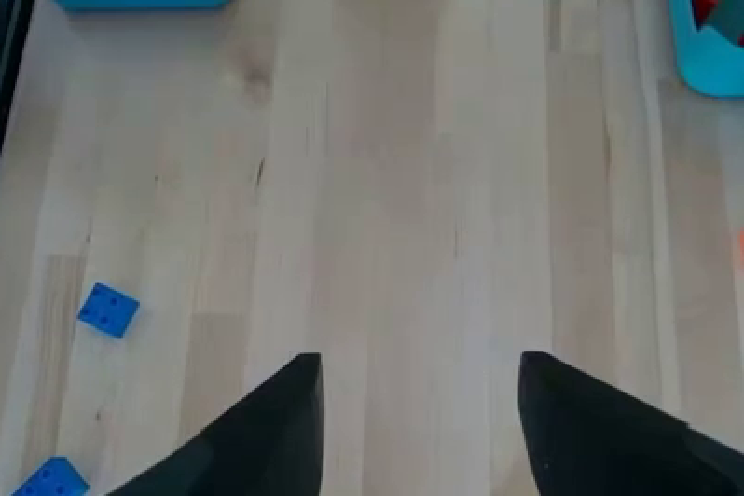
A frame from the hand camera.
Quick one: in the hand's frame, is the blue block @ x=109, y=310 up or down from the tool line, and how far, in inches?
5.3 down

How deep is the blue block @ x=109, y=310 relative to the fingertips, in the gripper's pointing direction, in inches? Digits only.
13.5

